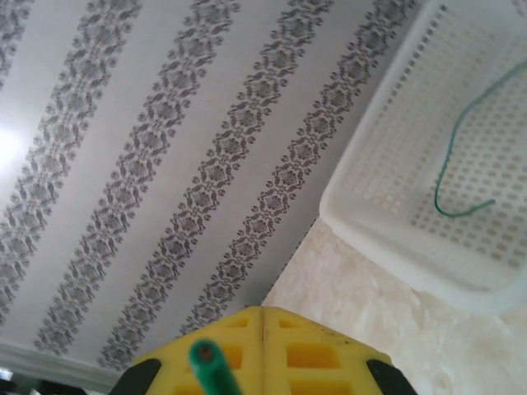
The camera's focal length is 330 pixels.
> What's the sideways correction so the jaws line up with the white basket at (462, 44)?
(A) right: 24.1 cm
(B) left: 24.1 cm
A
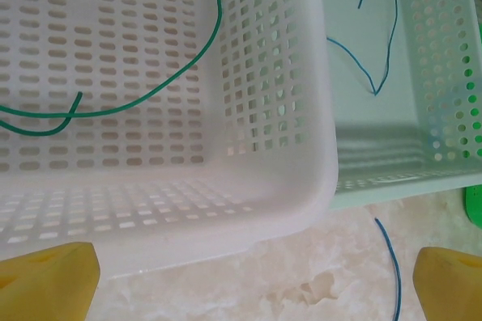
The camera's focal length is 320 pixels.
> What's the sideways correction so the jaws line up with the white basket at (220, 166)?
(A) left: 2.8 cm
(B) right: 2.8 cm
A
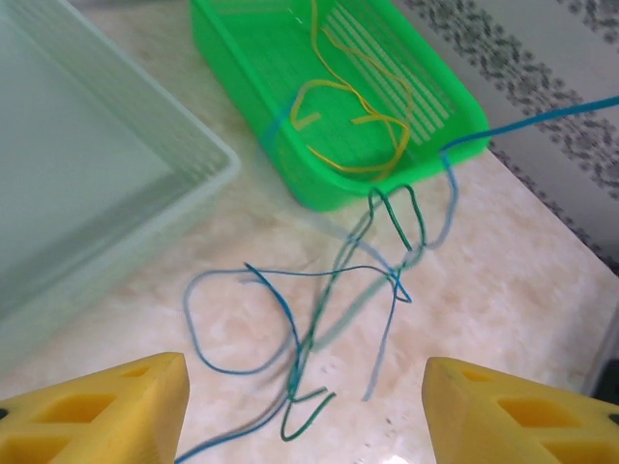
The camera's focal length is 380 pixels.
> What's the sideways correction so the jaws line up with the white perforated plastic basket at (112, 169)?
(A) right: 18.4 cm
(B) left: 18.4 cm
B
